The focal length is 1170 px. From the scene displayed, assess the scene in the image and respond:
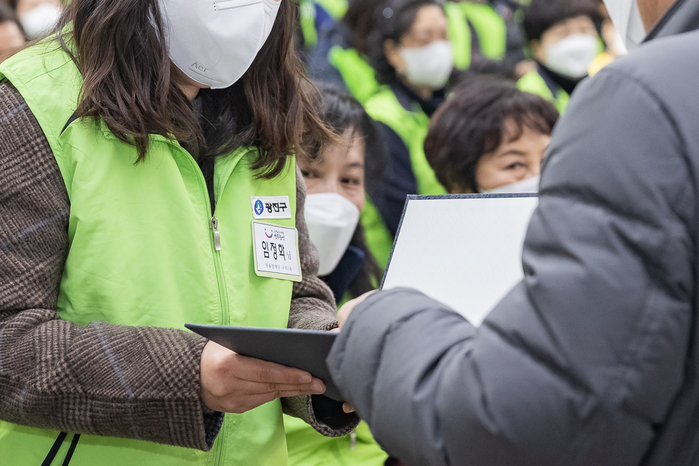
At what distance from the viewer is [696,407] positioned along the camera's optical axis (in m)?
0.91

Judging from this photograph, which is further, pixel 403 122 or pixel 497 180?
pixel 403 122

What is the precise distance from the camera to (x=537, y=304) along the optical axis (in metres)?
0.88

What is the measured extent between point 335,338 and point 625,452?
28 centimetres

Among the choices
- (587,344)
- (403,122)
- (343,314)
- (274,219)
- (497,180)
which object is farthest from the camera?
(403,122)

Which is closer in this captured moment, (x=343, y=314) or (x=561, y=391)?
(x=561, y=391)

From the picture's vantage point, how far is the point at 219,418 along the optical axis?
49.5 inches

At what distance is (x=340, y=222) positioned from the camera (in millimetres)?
2273

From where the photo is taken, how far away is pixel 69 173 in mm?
1231

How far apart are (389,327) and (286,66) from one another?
59 centimetres

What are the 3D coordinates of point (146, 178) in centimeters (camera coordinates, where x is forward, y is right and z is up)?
(126, -22, 6)

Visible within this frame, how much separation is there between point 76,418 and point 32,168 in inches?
10.1

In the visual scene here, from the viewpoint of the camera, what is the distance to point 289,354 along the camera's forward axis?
1110mm

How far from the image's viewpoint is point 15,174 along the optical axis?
120cm

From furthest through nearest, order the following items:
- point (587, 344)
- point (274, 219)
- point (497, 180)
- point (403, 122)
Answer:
point (403, 122)
point (497, 180)
point (274, 219)
point (587, 344)

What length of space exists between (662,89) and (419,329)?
0.27 metres

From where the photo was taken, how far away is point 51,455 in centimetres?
126

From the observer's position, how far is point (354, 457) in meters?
2.13

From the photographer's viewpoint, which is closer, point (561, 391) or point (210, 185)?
point (561, 391)

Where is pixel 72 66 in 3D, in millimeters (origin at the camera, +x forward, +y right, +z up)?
(1279, -302, 181)

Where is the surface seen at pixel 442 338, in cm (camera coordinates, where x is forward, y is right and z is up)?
(95, 7, -8)

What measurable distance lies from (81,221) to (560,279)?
569 mm

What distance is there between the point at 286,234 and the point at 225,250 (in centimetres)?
11
